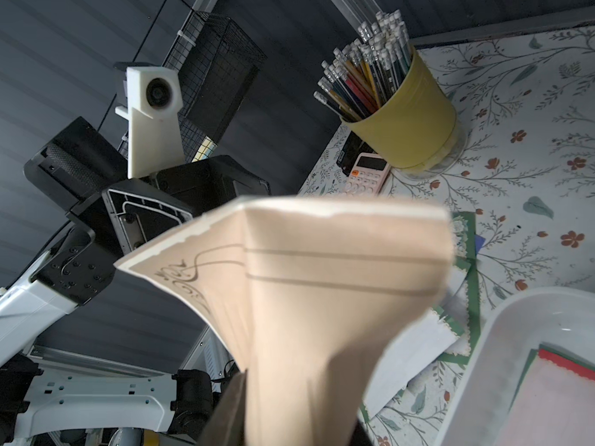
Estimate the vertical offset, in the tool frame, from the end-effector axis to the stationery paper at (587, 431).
Down by 14.8 cm.
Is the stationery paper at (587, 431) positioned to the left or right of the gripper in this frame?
Right.
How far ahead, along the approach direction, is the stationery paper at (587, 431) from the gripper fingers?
7.5 cm.
